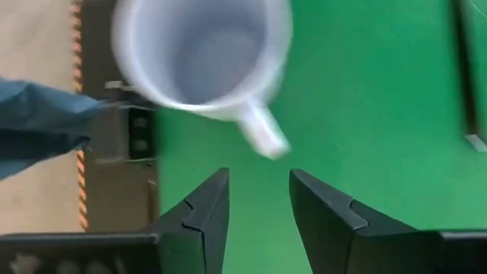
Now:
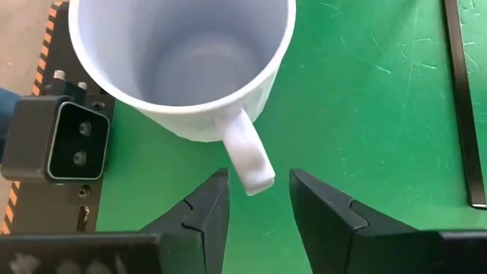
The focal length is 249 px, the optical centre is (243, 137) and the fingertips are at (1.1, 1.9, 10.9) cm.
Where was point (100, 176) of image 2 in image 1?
[155, 155]
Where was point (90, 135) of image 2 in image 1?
[144, 126]
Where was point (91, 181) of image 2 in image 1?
[151, 160]
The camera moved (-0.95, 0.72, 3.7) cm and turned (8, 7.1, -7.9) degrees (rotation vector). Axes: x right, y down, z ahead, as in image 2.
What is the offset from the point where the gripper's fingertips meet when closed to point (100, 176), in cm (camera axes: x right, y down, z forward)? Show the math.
Match in image 1: (155, 155)
Lens distortion: small, but there's too little parallax to triangulate reliably
Depth ≈ 16.3 cm
Right of the camera = (x - centre x) · depth / focal length = (100 - 243) · 16.3 / 249 = -9.4 cm
Down from the camera = (y - centre y) · depth / focal length = (176 - 137) · 16.3 / 249 = 2.6 cm
From the fingertips = (right, down, depth) - fingertips = (-9.4, 2.6, 16.3) - (1.1, 1.9, 10.9) = (-10.5, 0.7, 5.4) cm
Between the fingers? no
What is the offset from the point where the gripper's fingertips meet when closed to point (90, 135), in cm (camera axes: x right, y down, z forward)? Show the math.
Match in image 1: (144, 126)
Lens distortion: small
Without the rotation = (144, 126) rotated by (-8, -7.1, 7.9) degrees = (107, 145)
Shift in x = 107 - 90 = 17 px
Pixels from centre = 107 - 243 = -136 px
Depth = (focal length · move right - pixels from centre · move ahead) / shift = (249 · (-0.95) - (-136) · 3.7) / 17 = (-236.55 - (-503.2)) / 17 = 266.65 / 17 = 15.7 cm
Right of the camera = (x - centre x) · depth / focal length = (90 - 243) · 15.7 / 249 = -9.6 cm
Down from the camera = (y - centre y) · depth / focal length = (135 - 137) · 15.7 / 249 = -0.1 cm
From the fingertips = (right, down, depth) - fingertips = (-9.6, -0.1, 15.7) - (1.1, 1.9, 10.9) = (-10.7, -2.0, 4.8) cm
Between the fingers? no
